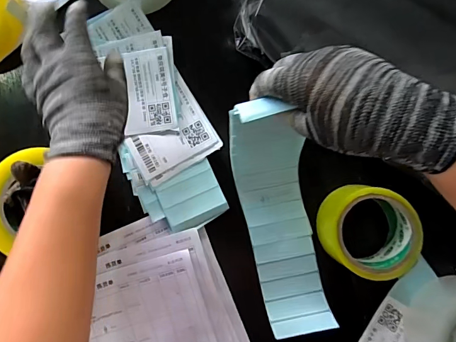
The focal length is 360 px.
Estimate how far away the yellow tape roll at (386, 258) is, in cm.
41.3
